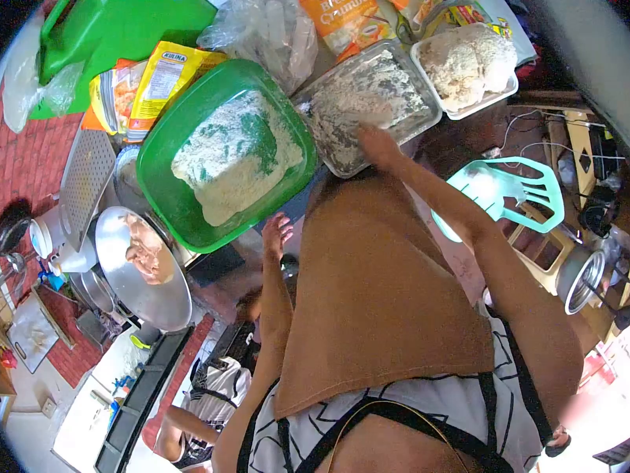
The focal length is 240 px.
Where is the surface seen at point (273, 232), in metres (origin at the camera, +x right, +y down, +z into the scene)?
(-0.115, -0.010, 0.660)

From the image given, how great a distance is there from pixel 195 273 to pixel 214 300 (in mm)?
292

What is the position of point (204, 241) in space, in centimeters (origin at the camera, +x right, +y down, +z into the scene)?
(-26.7, 1.0, 54.2)

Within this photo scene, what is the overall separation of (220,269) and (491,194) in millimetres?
1825

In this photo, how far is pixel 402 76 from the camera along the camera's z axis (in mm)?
515

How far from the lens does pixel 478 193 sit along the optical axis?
93.6 centimetres

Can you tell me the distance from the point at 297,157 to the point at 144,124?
0.369 meters

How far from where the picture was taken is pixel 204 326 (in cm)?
177.6

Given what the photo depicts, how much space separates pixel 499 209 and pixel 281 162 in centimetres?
111.1

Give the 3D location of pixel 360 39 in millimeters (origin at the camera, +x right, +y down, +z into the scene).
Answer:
(107, -490, 442)

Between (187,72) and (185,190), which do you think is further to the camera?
(185,190)

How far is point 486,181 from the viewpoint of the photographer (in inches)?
34.16

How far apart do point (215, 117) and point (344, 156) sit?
35.3cm

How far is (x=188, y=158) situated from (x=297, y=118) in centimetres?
33.2

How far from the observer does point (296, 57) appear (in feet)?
1.315

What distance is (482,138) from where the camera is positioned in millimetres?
1112

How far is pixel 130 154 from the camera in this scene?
0.520m

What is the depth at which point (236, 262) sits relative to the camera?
5.617 ft

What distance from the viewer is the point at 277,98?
365mm
